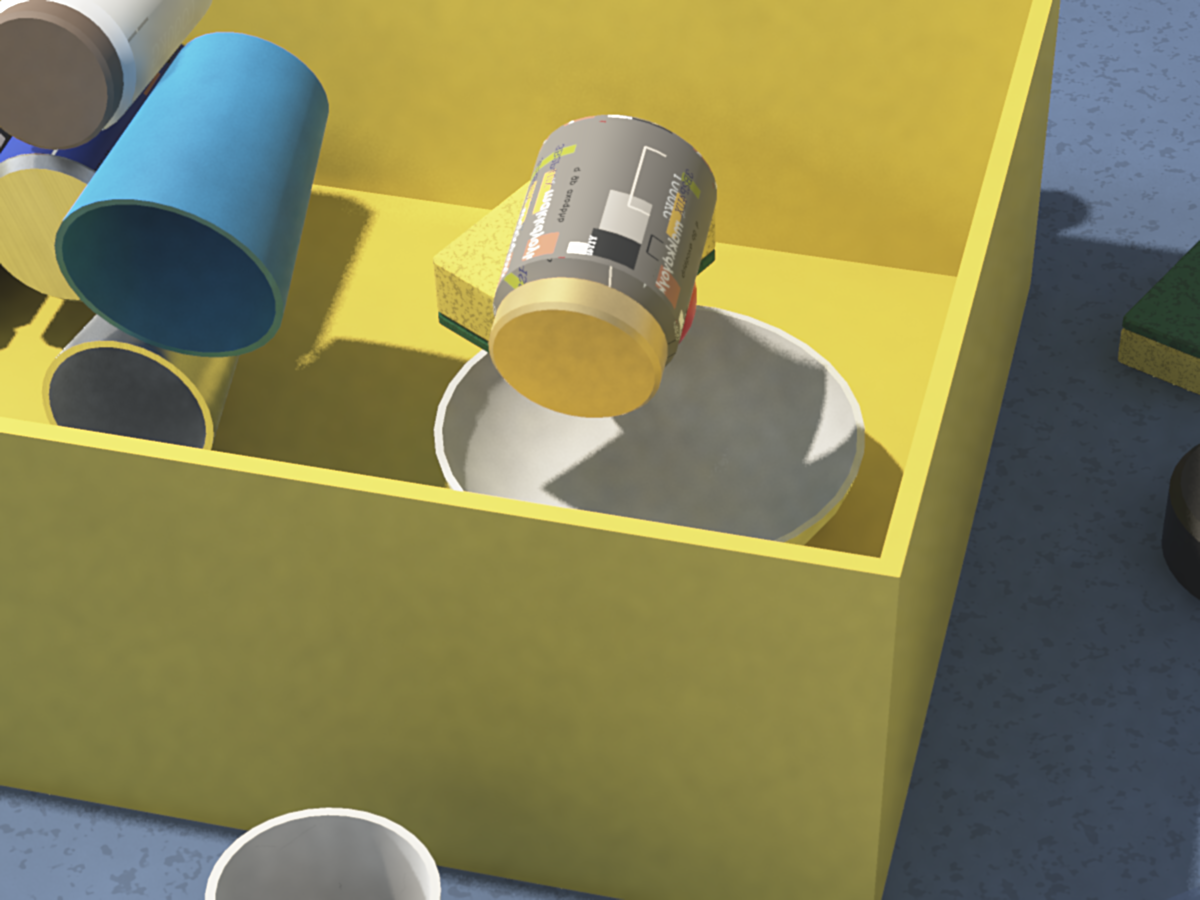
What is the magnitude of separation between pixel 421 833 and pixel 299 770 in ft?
0.159

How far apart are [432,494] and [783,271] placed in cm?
41.3

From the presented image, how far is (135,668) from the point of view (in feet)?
3.660

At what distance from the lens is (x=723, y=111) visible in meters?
1.387

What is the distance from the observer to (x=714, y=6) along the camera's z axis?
135.5cm

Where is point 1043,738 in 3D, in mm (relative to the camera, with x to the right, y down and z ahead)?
(165, 107, 1191)

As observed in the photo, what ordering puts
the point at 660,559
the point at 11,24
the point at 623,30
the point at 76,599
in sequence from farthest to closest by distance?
1. the point at 623,30
2. the point at 11,24
3. the point at 76,599
4. the point at 660,559

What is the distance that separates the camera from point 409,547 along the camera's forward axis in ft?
3.438

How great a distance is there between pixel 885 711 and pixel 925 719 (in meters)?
0.161

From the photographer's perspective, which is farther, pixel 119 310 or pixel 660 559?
pixel 119 310

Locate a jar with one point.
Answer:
(602, 266)

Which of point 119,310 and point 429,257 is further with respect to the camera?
point 429,257

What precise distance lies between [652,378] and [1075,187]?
403 millimetres

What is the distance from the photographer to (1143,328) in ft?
4.422

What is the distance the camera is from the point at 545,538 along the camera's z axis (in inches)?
40.58

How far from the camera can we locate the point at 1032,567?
4.153 feet

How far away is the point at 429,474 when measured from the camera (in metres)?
1.305

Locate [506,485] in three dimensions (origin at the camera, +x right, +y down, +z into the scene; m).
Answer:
(-0.037, 0.014, 1.283)
